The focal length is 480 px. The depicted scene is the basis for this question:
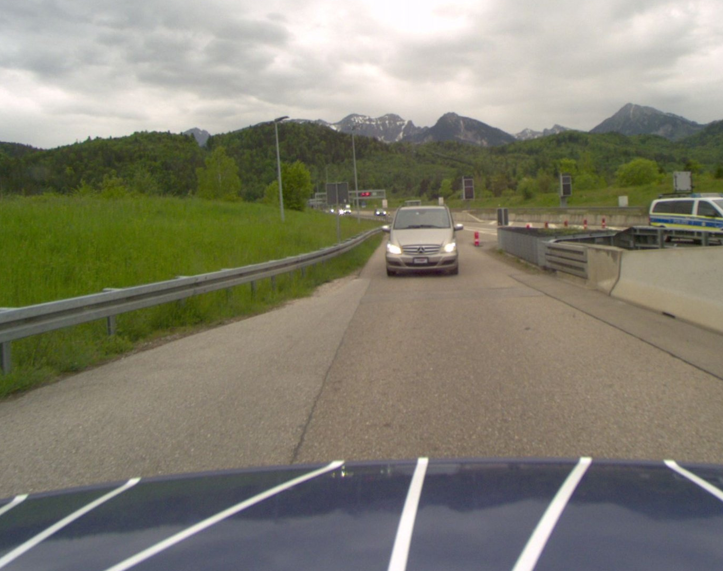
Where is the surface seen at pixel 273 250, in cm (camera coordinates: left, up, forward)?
(265, 115, 1576)

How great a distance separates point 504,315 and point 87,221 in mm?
12272

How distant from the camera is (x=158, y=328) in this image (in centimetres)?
767

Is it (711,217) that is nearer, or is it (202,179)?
(711,217)

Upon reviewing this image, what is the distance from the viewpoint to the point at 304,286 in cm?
1153

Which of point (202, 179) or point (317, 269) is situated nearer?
point (317, 269)

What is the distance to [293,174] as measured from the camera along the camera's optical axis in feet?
174

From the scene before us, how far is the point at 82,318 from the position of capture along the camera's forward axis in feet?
19.6

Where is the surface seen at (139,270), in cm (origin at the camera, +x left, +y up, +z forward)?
(448, 37, 1075)

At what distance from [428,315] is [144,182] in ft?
118

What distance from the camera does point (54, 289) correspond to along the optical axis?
8640 millimetres

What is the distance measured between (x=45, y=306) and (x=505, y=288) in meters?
8.30

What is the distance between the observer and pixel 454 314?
805cm

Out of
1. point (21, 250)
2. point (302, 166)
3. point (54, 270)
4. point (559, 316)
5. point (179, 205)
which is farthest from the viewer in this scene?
point (302, 166)

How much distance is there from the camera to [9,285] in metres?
8.58

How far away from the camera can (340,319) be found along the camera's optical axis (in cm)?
824

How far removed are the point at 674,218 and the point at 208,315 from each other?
17783 mm

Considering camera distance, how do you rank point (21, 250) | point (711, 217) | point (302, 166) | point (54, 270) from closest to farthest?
1. point (54, 270)
2. point (21, 250)
3. point (711, 217)
4. point (302, 166)

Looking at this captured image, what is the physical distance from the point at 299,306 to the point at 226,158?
186ft

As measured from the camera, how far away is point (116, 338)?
271 inches

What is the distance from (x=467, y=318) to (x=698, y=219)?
14.4 m

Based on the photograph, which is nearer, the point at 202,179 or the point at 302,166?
the point at 302,166

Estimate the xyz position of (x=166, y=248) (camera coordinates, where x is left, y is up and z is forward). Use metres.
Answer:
(4.74, 0.97, 12.79)
